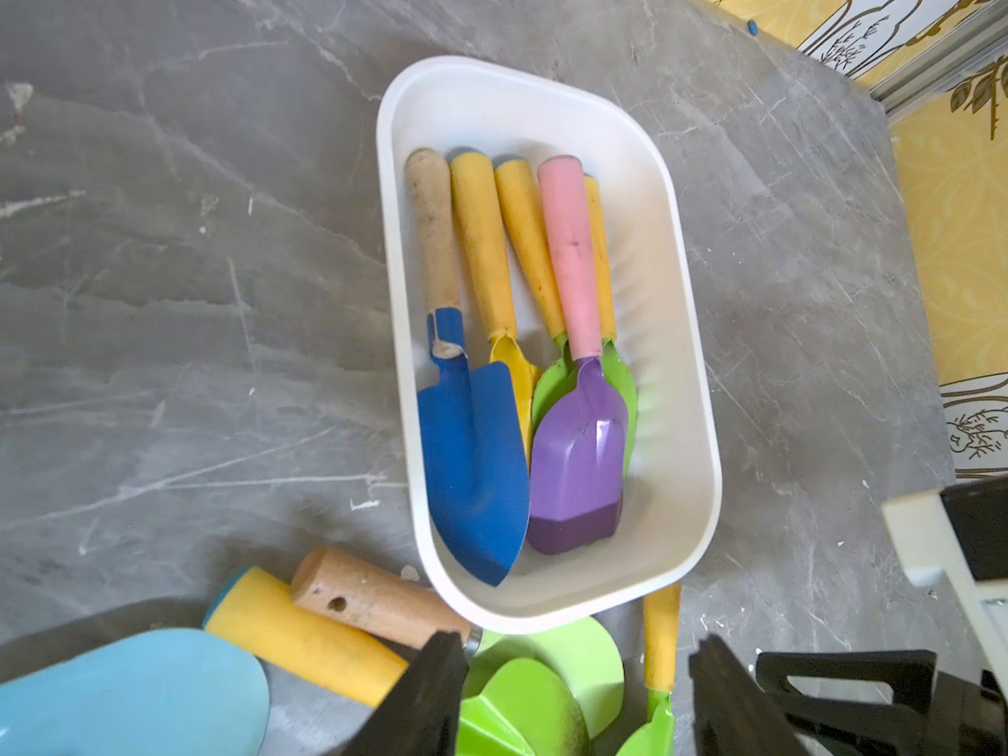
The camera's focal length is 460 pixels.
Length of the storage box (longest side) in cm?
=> 24.6
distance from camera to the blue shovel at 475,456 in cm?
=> 21.6
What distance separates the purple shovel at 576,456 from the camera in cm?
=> 24.1
